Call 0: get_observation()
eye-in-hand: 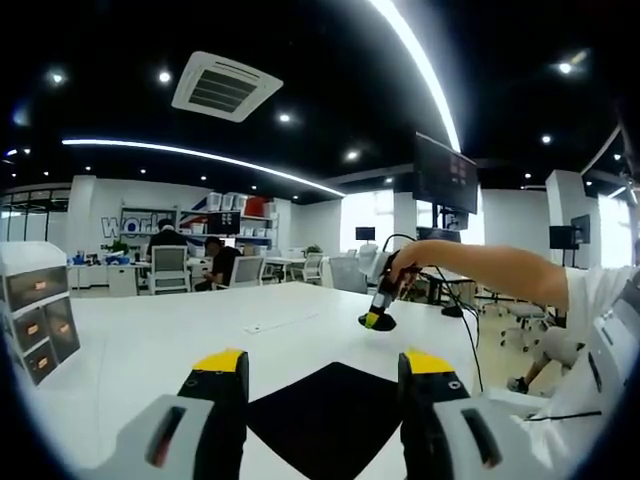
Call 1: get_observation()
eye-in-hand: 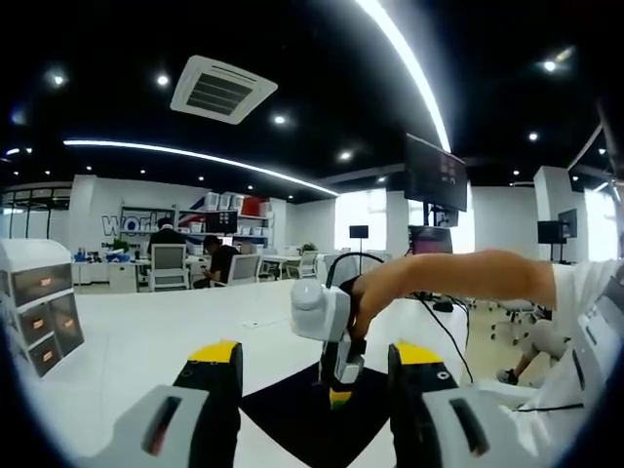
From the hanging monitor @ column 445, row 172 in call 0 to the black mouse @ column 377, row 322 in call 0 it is 0.9 m.
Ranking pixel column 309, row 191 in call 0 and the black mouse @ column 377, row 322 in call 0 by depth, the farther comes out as pixel column 309, row 191 in call 0.
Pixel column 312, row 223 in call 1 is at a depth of 6.5 m.
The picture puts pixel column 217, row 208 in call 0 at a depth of 4.6 m.
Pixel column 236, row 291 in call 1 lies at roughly 1.0 m from the camera.
